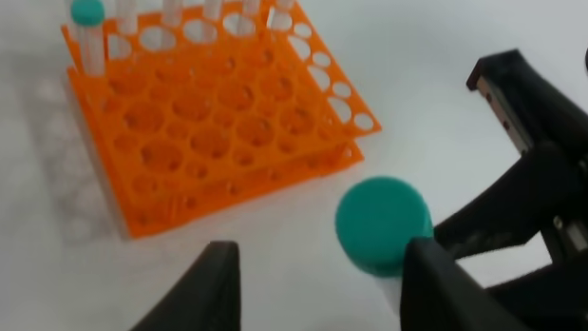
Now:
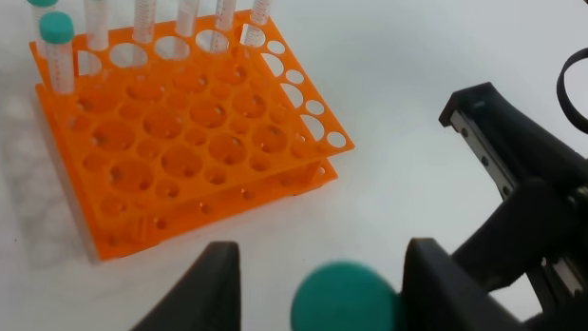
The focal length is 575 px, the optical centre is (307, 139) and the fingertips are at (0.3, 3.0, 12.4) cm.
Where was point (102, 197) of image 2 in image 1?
[132, 176]
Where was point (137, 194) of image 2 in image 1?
[167, 174]
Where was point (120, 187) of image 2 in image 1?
[150, 168]
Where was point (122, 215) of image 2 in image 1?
[152, 194]
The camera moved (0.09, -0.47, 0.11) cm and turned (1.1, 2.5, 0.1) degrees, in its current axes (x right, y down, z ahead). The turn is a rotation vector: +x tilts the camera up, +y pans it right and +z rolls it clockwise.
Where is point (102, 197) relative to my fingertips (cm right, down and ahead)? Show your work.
Same point in image 1: (132, 176)
Lens distortion: small
With the camera's turn undone = (132, 176) rotated by (-1.1, -2.5, -0.1) degrees = (104, 188)
Parallax in y = 188 − 197 = -9 px, too small to triangulate
Estimated depth ≈ 35.7 cm
Right of the camera = (x − centre x) × depth ÷ focal length = (102 − 307) × 35.7 ÷ 575 = -12.7 cm
Down from the camera = (y − centre y) × depth ÷ focal length = (197 − 139) × 35.7 ÷ 575 = 3.6 cm
From the fingertips = (right, down, depth) − fingertips = (-12.7, 3.6, 35.7) − (0.3, 3.0, 12.4) = (-13.0, 0.6, 23.3) cm
Is that point where the fingertips would close? no
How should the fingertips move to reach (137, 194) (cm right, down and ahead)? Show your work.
Same point in image 1: (167, 174)
Lens distortion: small
With the camera's turn undone = (167, 174) rotated by (-1.1, -2.5, -0.1) degrees = (140, 186)
Parallax in y = 186 − 194 = -8 px, too small to triangulate
Estimated depth ≈ 36.7 cm
Right of the camera = (x − centre x) × depth ÷ focal length = (137 − 307) × 36.7 ÷ 575 = -10.9 cm
Down from the camera = (y − centre y) × depth ÷ focal length = (194 − 139) × 36.7 ÷ 575 = 3.5 cm
From the fingertips = (right, down, depth) − fingertips = (-10.9, 3.5, 36.7) − (0.3, 3.0, 12.4) = (-11.2, 0.5, 24.3) cm
Is that point where the fingertips would close? no
